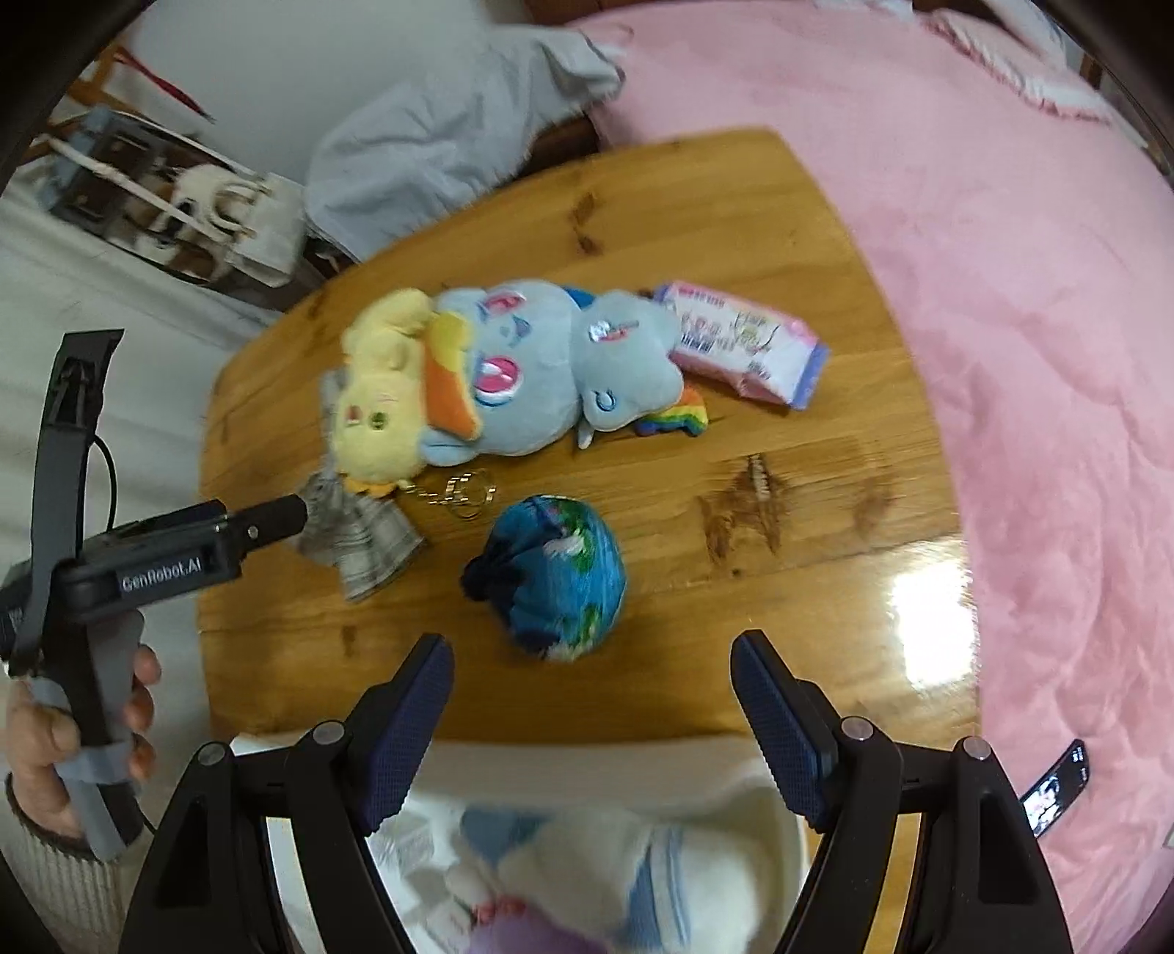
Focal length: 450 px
How far should the jaws open to grab the blue plush at (548,568) in millimeters? Answer in JSON.
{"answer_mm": 76}
Guess how far the blue plush at (548,568) is from the lens. Report lengths in millimeters. Answer in JSON.
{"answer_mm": 201}
Need depth of the pink packet from the camera. Report lengths in millimeters. Answer in JSON.
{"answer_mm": 198}
